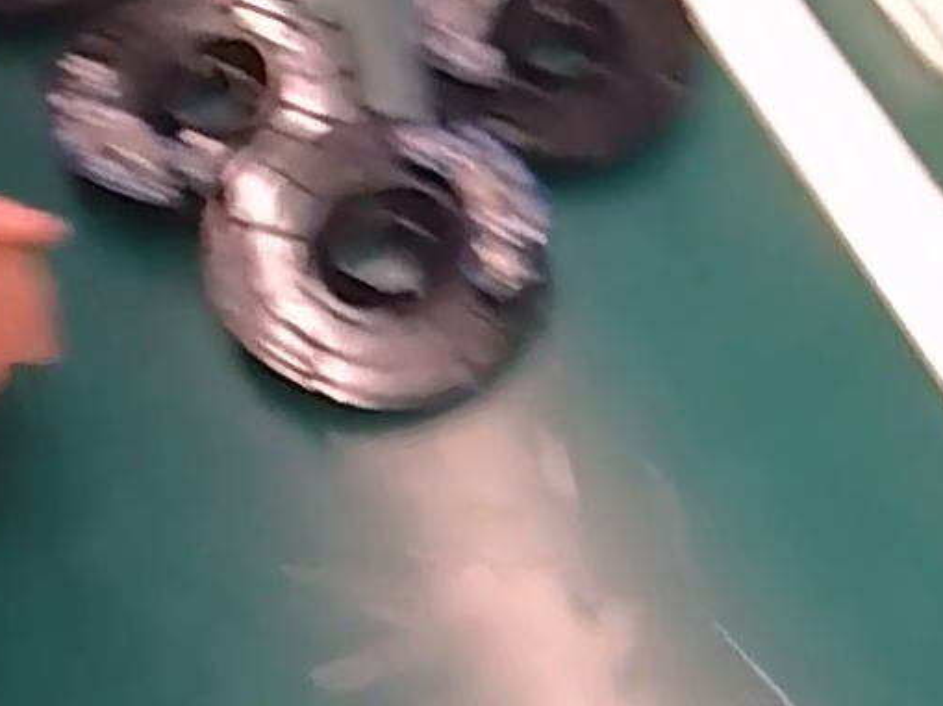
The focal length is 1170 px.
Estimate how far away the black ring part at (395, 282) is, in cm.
37.3
